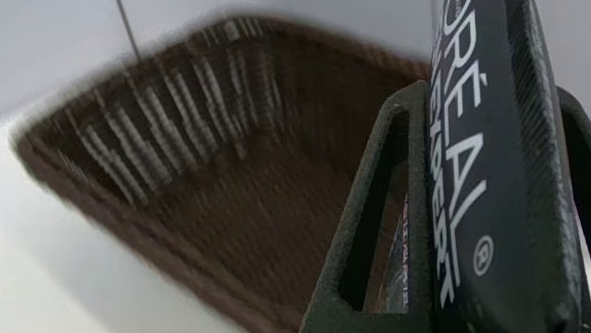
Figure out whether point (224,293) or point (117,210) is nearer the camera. Point (224,293) is nearer the lens.
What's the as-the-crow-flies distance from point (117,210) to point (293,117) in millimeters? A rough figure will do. It's about 205 millimetres.
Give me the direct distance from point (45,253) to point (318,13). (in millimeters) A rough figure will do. Looks like 268 millimetres.
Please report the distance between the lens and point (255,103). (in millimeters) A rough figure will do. Around 584 millimetres.
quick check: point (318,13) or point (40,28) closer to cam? Point (318,13).
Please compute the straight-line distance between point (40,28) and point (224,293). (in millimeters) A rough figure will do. They're about 471 millimetres apart.
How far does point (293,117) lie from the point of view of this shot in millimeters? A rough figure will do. 569 millimetres from the camera.
